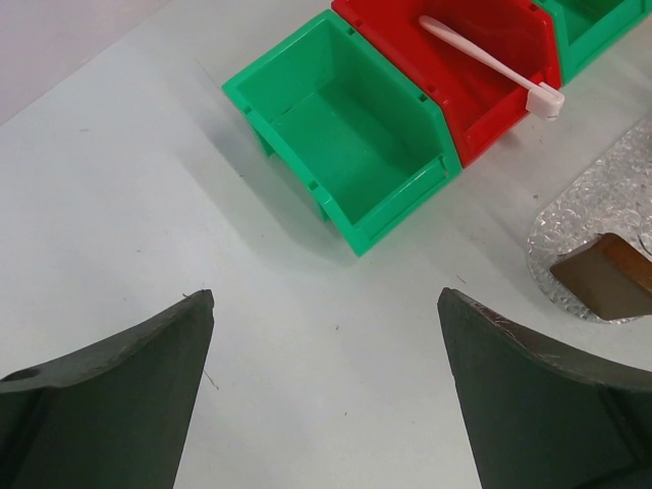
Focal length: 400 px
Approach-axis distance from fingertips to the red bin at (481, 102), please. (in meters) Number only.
0.277
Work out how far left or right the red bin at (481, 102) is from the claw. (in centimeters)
15.3 to the right
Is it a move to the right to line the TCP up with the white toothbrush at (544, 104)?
Yes
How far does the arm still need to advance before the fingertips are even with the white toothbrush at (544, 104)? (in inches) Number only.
8.5
